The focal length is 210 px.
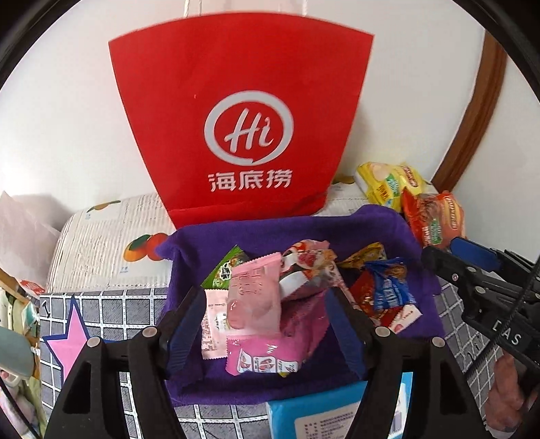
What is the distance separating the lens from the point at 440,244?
0.272 metres

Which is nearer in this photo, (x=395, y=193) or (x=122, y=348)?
(x=122, y=348)

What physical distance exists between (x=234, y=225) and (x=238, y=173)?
0.069 meters

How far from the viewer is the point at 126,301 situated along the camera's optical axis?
0.687 ft

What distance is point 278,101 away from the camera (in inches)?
6.45

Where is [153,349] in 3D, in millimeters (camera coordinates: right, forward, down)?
(-44, 59, 48)

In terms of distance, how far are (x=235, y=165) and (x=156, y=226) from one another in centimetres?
17.6

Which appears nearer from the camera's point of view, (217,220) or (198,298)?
(198,298)

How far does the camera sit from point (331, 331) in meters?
0.211

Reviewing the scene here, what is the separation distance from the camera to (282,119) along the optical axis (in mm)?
179

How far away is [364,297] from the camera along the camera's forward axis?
0.211m

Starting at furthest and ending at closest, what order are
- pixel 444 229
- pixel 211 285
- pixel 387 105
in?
pixel 387 105, pixel 444 229, pixel 211 285

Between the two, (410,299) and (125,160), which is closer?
(410,299)

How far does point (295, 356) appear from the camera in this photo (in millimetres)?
157

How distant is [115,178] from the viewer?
29.5 cm

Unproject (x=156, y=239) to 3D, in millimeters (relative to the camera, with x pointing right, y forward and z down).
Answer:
(-170, 282, 28)

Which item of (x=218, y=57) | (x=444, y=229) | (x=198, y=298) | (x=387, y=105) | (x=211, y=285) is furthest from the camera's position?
(x=387, y=105)

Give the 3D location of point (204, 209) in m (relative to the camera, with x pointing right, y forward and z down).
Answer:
(-0.084, 0.263, -0.013)

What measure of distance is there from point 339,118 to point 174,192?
20.2 cm

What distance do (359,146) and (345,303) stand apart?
1.202 feet

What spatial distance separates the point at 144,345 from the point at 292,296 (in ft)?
0.455

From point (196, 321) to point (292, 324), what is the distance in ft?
0.336

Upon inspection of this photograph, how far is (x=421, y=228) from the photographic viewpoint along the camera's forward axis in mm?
272
